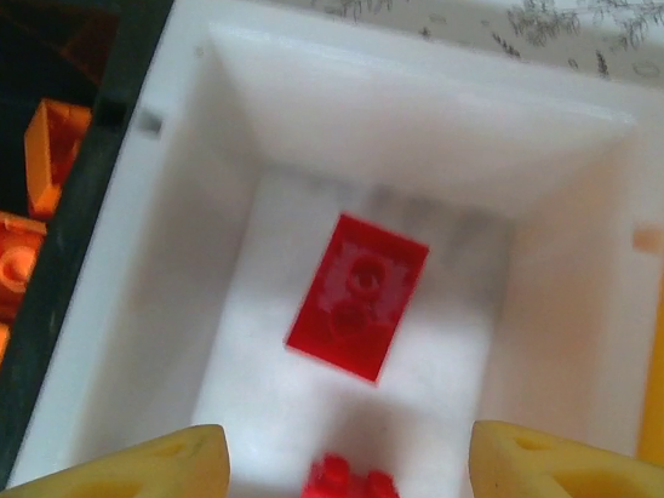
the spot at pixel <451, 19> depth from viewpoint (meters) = 0.197
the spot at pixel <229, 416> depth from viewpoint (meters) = 0.167
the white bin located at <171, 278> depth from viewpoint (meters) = 0.122
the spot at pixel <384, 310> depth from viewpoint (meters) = 0.150
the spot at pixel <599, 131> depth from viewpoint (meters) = 0.110
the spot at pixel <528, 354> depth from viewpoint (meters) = 0.133
